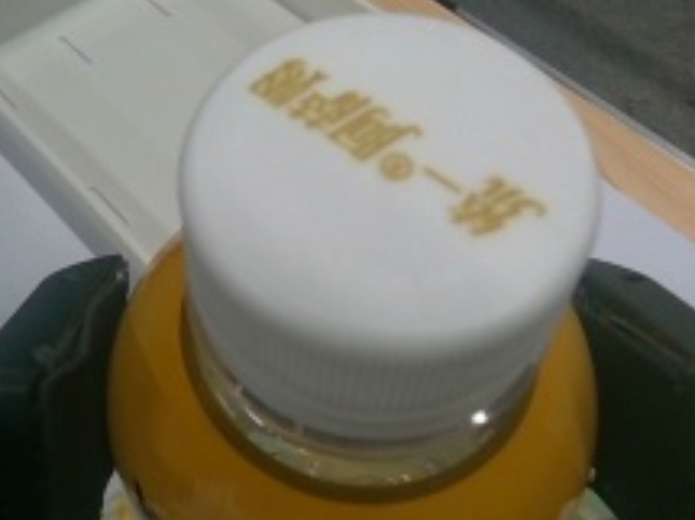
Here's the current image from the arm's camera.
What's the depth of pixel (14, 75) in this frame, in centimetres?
42.2
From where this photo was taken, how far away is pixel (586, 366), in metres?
0.089
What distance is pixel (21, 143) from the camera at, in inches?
14.6
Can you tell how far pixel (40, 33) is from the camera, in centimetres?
44.1
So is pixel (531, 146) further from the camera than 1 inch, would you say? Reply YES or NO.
YES
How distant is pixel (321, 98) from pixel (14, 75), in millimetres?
428
